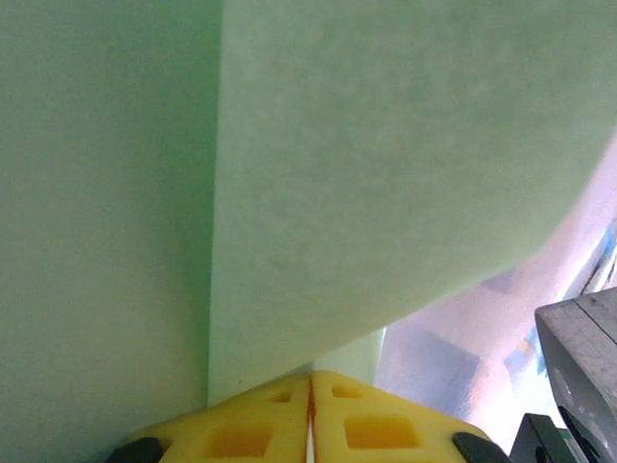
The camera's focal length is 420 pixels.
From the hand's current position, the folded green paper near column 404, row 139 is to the right.
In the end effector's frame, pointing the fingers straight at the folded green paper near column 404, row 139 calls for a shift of 1.7 cm right and 5.5 cm up.
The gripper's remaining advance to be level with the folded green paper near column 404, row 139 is 0.5 cm.
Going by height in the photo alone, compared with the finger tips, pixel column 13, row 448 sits lower.
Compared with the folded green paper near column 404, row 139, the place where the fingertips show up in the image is lower.
